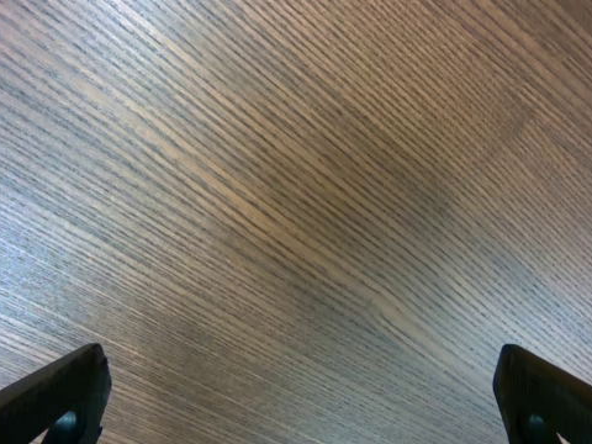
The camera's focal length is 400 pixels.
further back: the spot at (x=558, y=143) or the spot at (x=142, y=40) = The spot at (x=558, y=143)
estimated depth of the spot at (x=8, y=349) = 5.8 inches
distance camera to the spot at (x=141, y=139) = 5.3 inches
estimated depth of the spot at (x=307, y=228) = 5.8 inches
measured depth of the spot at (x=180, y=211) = 5.6 inches
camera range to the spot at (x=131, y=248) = 5.6 inches
